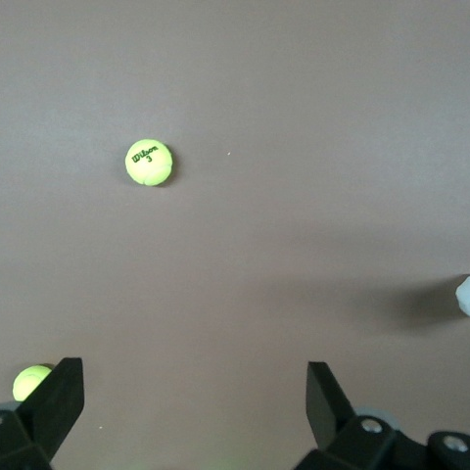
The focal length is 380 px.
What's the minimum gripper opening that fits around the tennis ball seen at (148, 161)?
6.7 centimeters

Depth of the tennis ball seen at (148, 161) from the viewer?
54.3 centimeters

